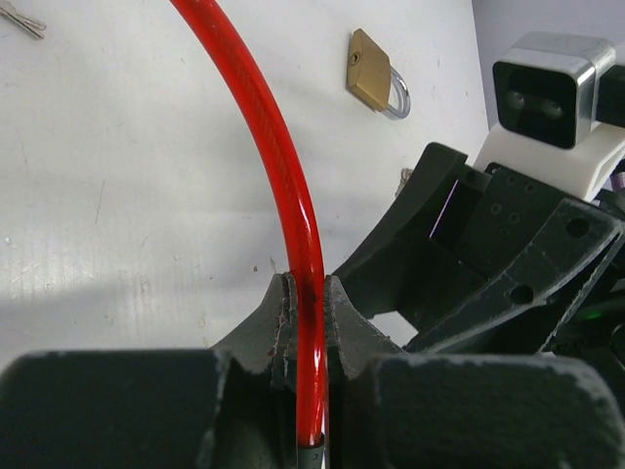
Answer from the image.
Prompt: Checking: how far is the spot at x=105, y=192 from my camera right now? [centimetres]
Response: 20.5 centimetres.

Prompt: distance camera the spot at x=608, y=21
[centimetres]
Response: 56.3 centimetres.

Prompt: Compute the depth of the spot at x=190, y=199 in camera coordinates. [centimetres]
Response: 24.0 centimetres.

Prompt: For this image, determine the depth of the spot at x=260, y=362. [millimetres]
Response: 66 millimetres.

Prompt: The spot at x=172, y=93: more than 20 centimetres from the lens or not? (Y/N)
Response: Y.

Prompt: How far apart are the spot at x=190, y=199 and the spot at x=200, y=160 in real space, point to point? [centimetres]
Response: 2.8 centimetres.

